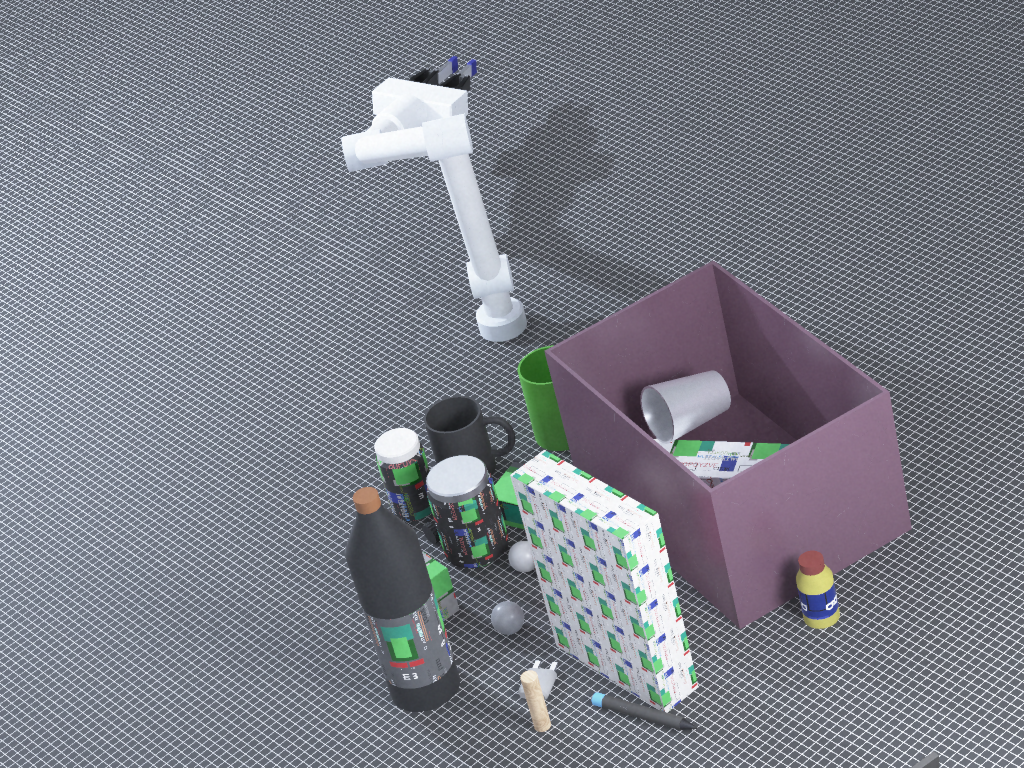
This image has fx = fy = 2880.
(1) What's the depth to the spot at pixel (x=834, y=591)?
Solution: It's 11.3 feet away.
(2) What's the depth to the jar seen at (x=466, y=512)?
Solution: It's 11.8 feet away.
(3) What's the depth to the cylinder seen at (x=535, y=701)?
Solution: It's 11.1 feet away.
